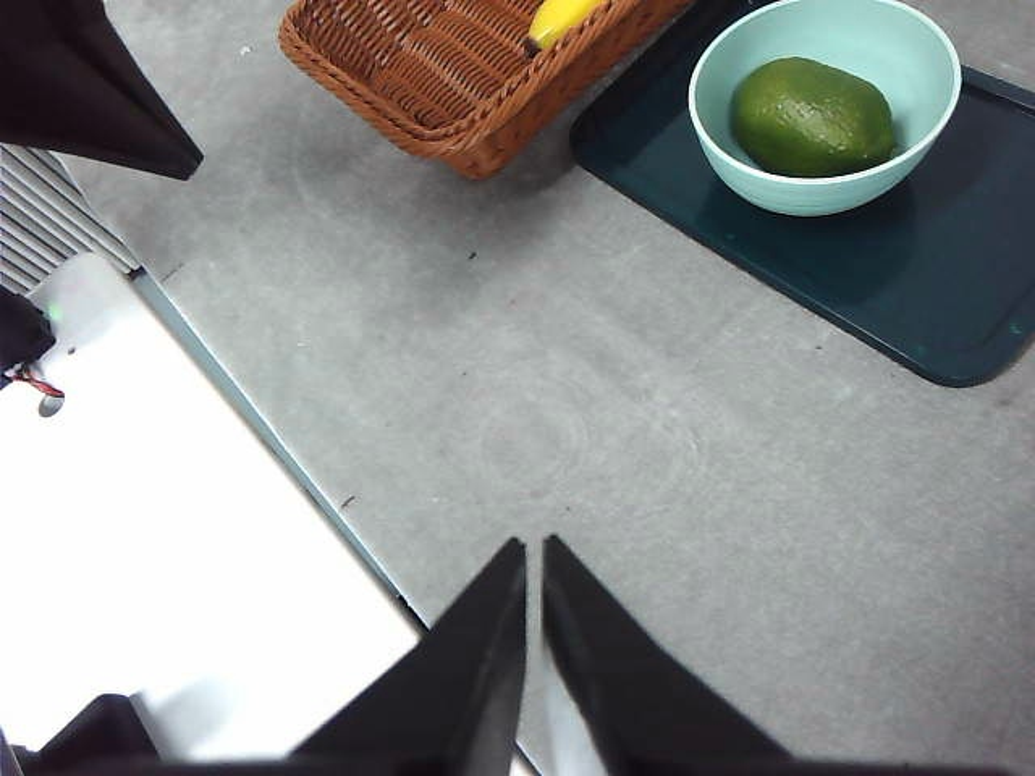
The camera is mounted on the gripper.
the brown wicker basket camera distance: 0.491 meters
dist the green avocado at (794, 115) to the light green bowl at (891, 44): 0.068 meters
